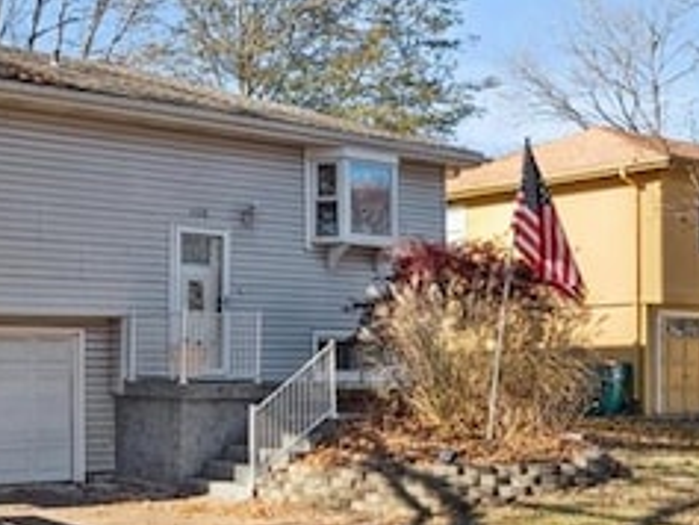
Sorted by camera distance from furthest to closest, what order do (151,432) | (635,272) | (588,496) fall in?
(635,272) → (151,432) → (588,496)

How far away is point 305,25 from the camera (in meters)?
27.8

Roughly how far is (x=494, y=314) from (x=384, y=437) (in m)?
1.82

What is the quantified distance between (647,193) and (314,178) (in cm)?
1001

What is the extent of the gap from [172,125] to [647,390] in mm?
13357

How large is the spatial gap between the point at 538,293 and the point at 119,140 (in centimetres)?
547

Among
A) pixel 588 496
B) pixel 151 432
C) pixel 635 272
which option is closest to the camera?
pixel 588 496

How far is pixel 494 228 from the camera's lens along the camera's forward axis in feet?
90.9

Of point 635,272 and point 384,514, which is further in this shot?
point 635,272

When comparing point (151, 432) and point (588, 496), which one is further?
point (151, 432)

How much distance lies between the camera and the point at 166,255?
50.9ft

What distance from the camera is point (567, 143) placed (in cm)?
2799

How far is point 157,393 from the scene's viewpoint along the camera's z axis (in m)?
14.6

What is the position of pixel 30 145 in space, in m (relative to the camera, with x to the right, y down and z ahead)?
(-3.85, -1.43, 14.15)

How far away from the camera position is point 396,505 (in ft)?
40.5

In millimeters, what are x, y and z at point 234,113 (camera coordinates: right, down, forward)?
(-1571, -2025, 16270)

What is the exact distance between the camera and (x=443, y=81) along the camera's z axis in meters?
29.5

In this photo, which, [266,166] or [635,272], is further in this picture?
[635,272]

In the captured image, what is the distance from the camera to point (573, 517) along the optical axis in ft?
37.6

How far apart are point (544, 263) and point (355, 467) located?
2.90m

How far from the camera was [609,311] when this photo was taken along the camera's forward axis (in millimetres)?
25364

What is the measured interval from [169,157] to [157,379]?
294 centimetres

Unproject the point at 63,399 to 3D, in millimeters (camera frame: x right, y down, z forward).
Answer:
(-3591, 1733, 14689)
